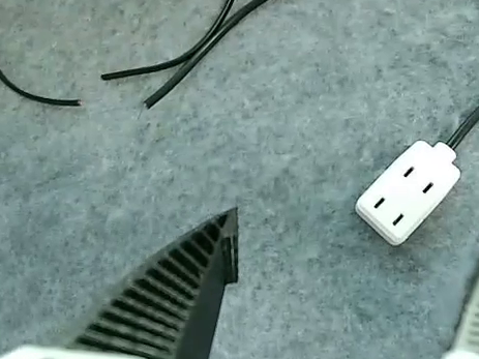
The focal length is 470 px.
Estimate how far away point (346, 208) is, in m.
0.252
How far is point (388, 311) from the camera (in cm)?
23.6
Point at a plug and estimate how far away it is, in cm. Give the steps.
Location: (419, 179)
Edge pixels: (374, 228), (448, 147)
Size in pixels = sqrt((448 - 374)**2 + (228 - 147)**2) = 110 px
Real size ~ 5.6 cm
Distance from the camera = focal length * real size / size in pixels = 470 * 5.6 / 110 = 23.9 cm
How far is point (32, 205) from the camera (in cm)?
29.2
